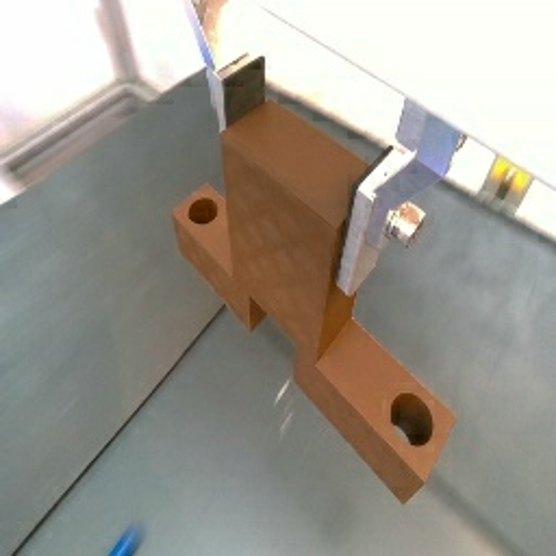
Q1. Depth of point [394, 531] from the viewer in inches?
A1. 12.9 in.

Q2. Depth of point [259, 428] from the viewer in inches?
A2. 15.0 in.

Q3. Report the depth value at point [504, 507]. I need it in inches.
A3. 12.3 in.

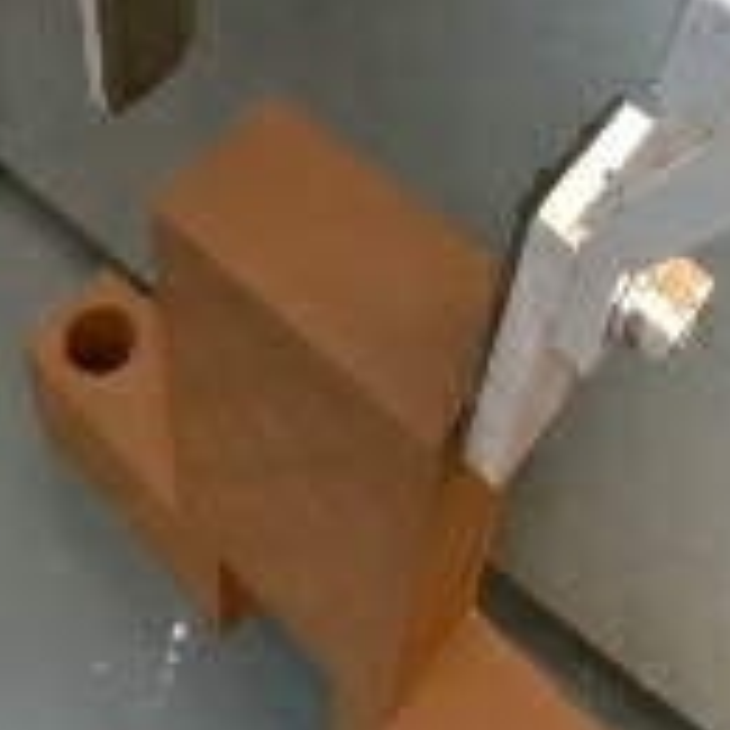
Q4. Depth of point [317, 143] from the viewer in inches?
A4. 6.1 in.

Q5. Depth of point [199, 103] from the viewer in inches?
A5. 10.3 in.

Q6. Report the depth value at point [25, 317]. I need it in inches.
A6. 10.4 in.

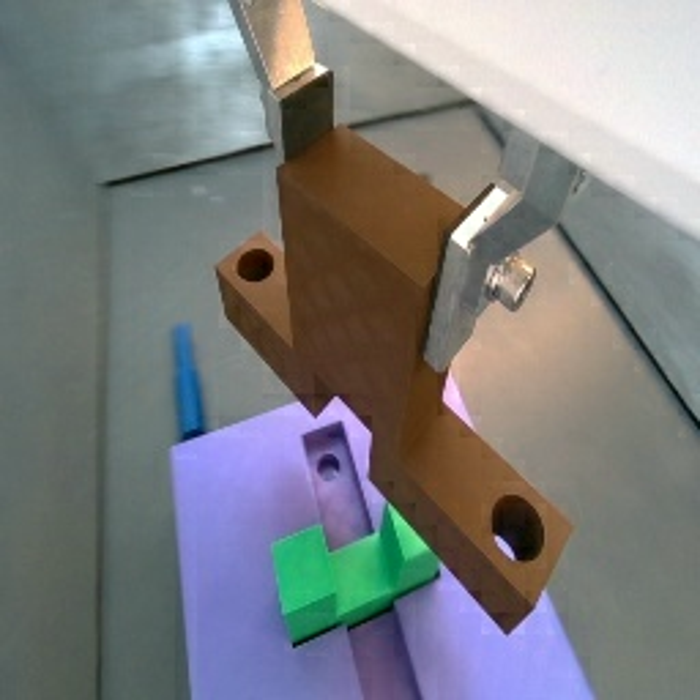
Q7. Depth of point [564, 334] from the viewer in inches?
A7. 17.7 in.

Q8. Depth of point [343, 605] from the viewer in inches?
A8. 10.6 in.

Q9. Report the depth value at point [408, 452]. I need it in inches.
A9. 7.3 in.

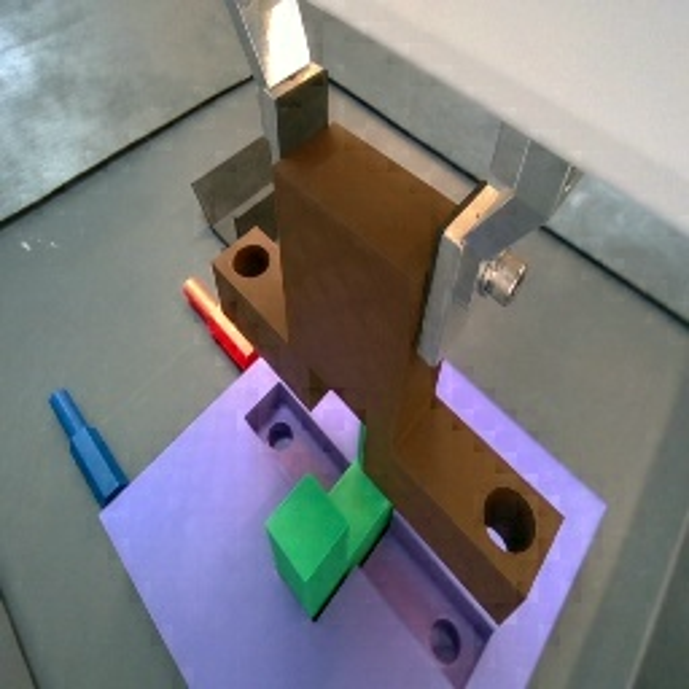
Q10. Depth of point [135, 224] from the viewer in inches?
A10. 18.7 in.

Q11. Depth of point [30, 658] from the viewer in inches?
A11. 10.8 in.

Q12. Report the depth value at point [216, 577]. I need it in inches.
A12. 9.7 in.

